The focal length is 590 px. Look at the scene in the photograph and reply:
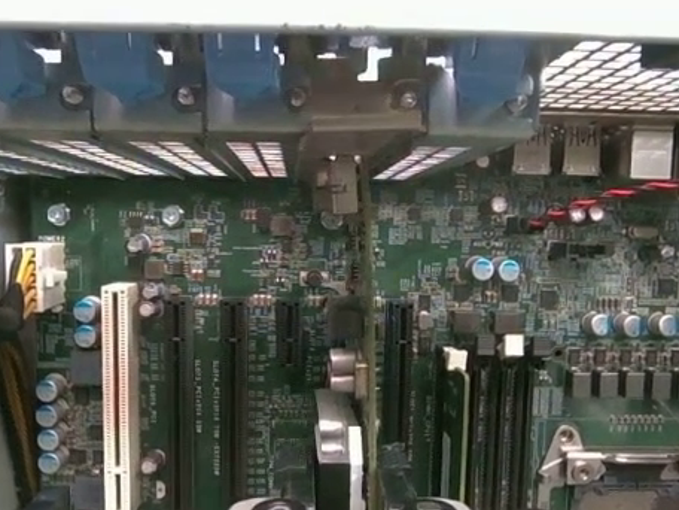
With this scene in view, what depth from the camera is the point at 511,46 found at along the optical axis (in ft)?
0.31

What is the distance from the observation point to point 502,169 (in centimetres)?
21.6

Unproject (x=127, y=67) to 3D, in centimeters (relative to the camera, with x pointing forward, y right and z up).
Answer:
(9.5, -3.4, 3.0)

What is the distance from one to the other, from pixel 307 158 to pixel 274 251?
7.4 cm

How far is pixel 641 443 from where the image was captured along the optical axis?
229 millimetres

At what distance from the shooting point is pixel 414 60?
108mm

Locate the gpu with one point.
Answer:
[340,473]

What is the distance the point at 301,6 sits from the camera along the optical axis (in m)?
0.07

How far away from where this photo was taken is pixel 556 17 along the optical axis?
69 mm

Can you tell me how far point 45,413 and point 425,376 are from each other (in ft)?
0.46

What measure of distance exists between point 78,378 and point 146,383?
25 mm

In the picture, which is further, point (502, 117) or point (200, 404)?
point (200, 404)

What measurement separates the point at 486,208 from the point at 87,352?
157mm

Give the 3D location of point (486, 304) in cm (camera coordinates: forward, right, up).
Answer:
(22.3, 5.5, -1.9)

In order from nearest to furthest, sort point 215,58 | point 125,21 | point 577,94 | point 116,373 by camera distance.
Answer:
1. point 125,21
2. point 215,58
3. point 577,94
4. point 116,373

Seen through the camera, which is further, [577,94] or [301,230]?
[301,230]

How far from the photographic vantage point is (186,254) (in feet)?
0.71

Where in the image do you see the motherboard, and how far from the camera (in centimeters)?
(249, 233), 21.7 centimeters

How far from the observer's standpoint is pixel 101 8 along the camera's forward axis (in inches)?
2.58
